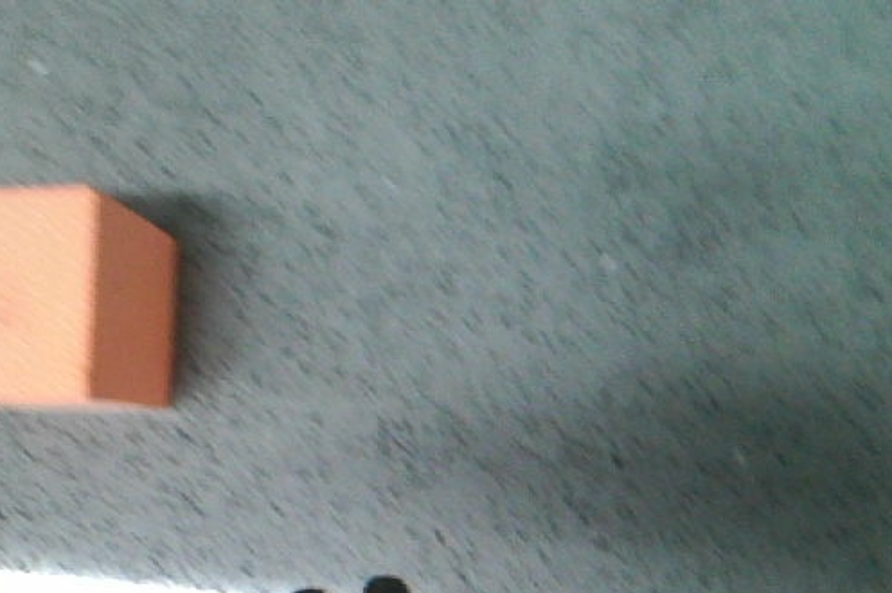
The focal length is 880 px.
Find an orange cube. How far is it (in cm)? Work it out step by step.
Pixel: (31, 297)
Edges: (25, 405), (33, 188)
Apparent size = √((33 - 25)² + (405 - 188)²) = 217 px
Actual size ≈ 5.9 cm
Depth = focal length · actual size / apparent size = 880 · 5.9 / 217 = 23.9 cm
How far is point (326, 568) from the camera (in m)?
0.286
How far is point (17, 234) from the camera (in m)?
0.243
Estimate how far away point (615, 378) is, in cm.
27.5
